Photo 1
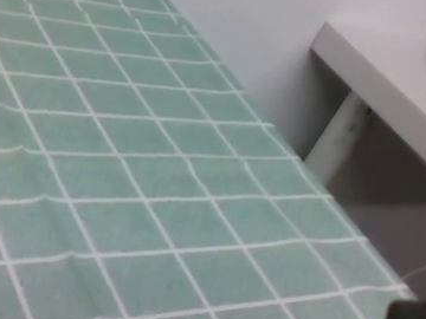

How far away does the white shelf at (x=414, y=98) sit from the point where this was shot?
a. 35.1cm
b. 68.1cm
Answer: b
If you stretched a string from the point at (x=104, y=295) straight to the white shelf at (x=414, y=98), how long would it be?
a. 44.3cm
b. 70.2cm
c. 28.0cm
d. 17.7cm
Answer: a
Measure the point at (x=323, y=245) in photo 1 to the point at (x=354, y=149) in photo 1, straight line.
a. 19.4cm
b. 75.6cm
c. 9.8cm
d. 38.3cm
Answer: d
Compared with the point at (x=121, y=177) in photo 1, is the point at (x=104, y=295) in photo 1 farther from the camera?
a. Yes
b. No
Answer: b
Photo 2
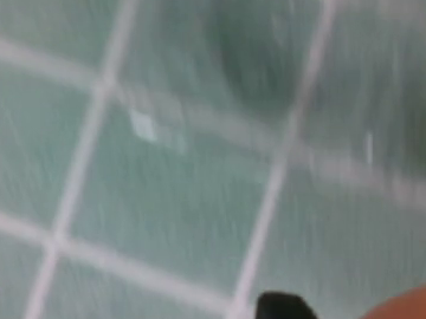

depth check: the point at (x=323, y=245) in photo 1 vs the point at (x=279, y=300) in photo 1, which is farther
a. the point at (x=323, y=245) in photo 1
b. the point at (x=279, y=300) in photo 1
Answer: a
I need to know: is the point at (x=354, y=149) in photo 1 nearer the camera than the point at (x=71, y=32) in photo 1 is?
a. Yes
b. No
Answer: b
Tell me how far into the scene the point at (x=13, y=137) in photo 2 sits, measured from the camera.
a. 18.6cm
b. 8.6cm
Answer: a
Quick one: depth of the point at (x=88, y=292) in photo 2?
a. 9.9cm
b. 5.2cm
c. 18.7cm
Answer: c
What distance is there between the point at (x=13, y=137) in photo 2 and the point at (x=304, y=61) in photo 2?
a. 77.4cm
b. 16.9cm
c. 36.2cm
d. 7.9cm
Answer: d
